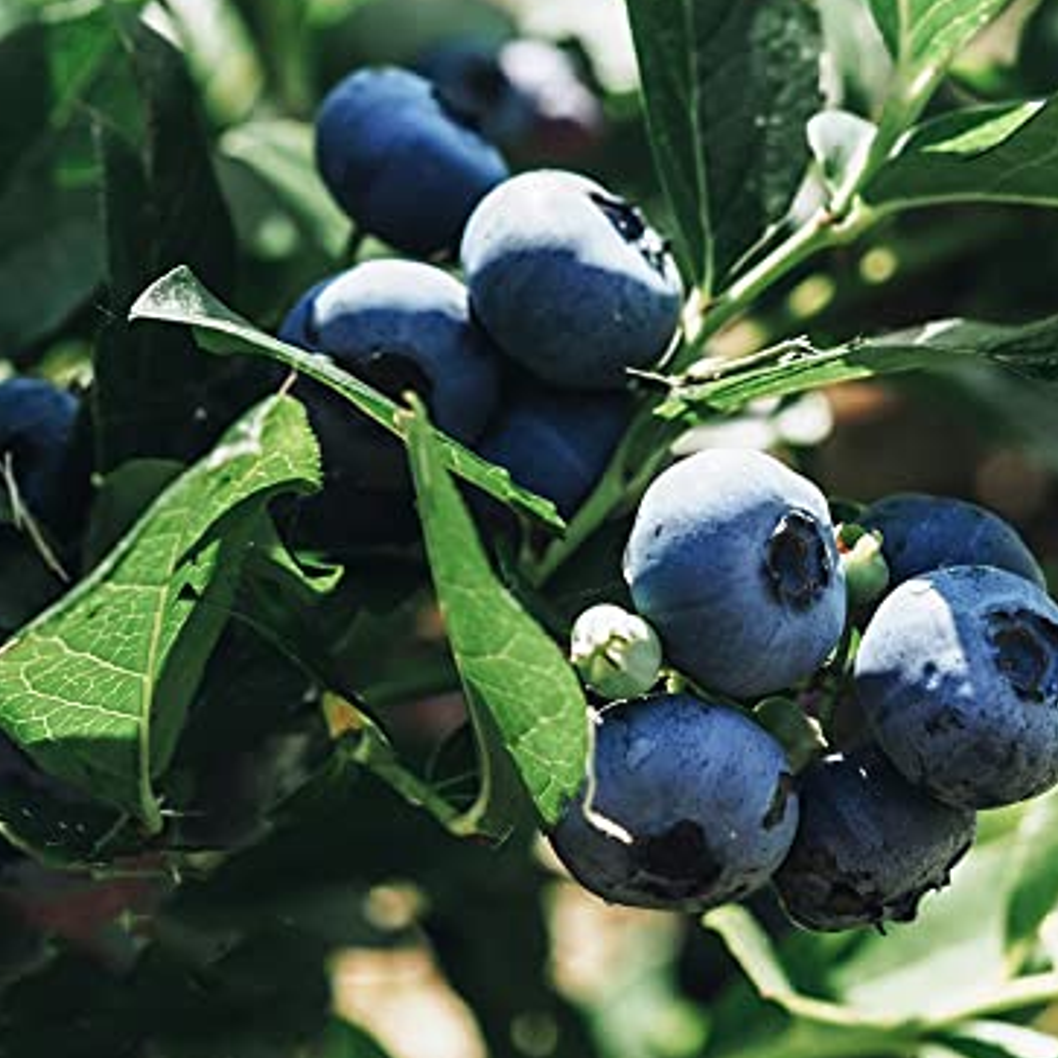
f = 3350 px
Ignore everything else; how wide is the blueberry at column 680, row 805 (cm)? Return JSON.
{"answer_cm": 1.5}
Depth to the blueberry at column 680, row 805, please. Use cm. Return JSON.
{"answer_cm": 20.8}
